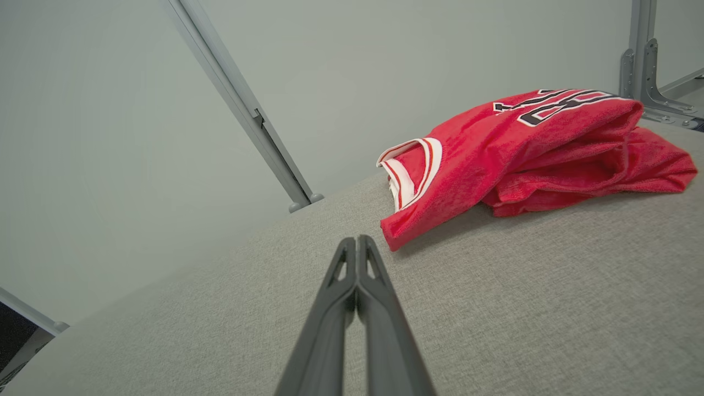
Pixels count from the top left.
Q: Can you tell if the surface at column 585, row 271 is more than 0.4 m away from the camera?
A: No
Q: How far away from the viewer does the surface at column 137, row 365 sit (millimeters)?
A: 290 mm
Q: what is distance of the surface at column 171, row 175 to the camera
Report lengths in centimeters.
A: 72.2 cm
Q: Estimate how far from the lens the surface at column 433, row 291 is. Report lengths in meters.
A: 0.213 m
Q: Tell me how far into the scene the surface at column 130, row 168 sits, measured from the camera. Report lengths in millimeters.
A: 697 mm
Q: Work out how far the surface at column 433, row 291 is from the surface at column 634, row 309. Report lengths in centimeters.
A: 11.8 cm
